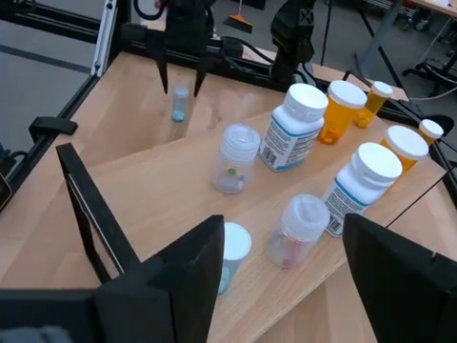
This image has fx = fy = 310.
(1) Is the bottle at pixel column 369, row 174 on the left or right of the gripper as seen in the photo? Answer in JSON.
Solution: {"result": "right"}
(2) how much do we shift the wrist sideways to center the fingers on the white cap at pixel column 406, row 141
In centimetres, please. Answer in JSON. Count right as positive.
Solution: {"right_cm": 14.2}
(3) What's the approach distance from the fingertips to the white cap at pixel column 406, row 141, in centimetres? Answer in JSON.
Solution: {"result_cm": 20.2}
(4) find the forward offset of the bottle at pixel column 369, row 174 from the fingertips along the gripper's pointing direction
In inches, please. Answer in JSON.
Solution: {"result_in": 5.0}
